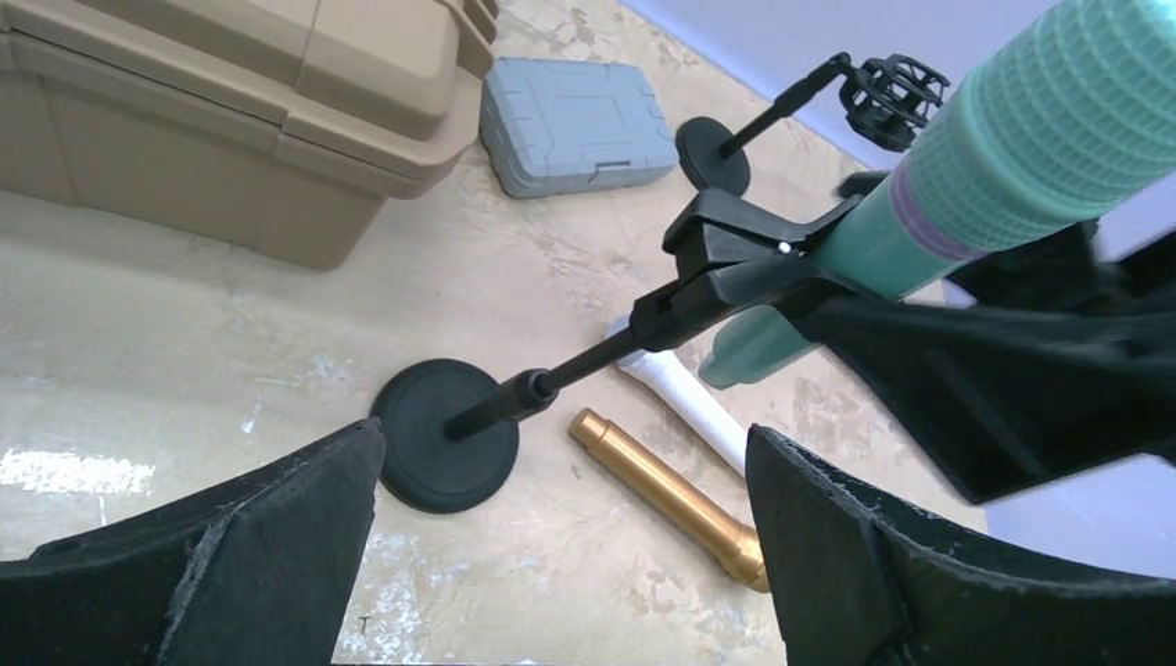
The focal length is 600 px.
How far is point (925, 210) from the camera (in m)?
0.157
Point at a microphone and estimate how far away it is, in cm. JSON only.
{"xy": [999, 153], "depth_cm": 13.5}
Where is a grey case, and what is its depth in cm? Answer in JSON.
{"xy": [578, 126], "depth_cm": 53.5}
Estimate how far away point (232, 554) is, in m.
0.082
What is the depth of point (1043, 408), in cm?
17.0
